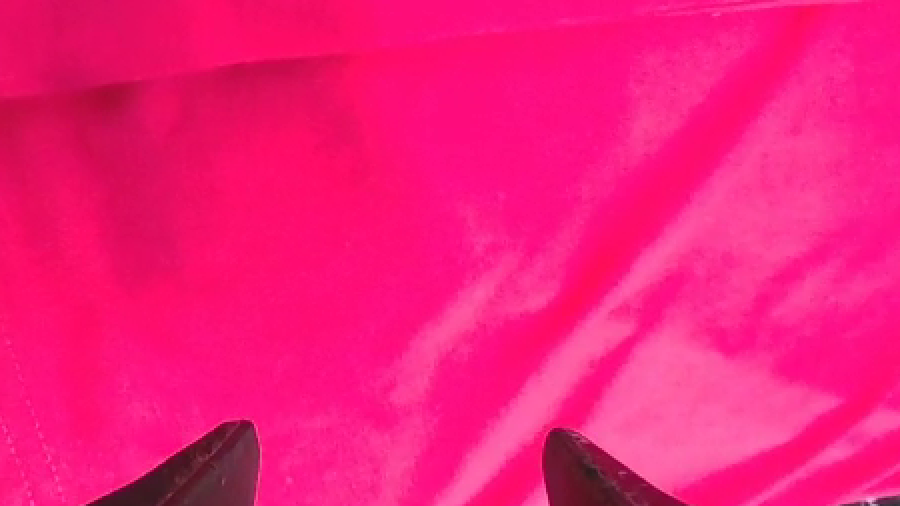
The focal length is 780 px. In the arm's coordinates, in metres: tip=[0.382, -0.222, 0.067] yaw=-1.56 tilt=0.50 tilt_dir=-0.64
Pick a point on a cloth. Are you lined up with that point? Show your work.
Cloth: pixel (427, 217)
Where the gripper would land: (335, 331)
Gap right in the picture ≈ 0.023 m
Gap up in the picture ≈ 0.028 m
Picture right, in the arm's axes = (cos(yaw), sin(yaw)) = (cos(-1.56), sin(-1.56)) = (0.011, -1.000)
Picture up, in the arm's axes = (-sin(yaw), cos(yaw)) = (1.000, 0.011)
Move = gap right × picture right + gap up × picture up = 0.023 × (0.011, -1.000) + 0.028 × (1.000, 0.011) = (0.028, -0.023) m
Goal = tip + move = (0.382, -0.222) + (0.028, -0.023) = (0.410, -0.245) m
Distance to move = √(0.028² + (-0.023)²) = 0.036 m
Lined up (within 0.02 m)? 0.036 ≥ 0.02, so no
